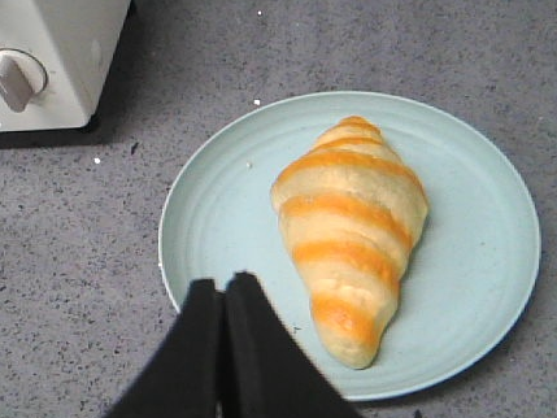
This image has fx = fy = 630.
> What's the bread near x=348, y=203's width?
~75 mm
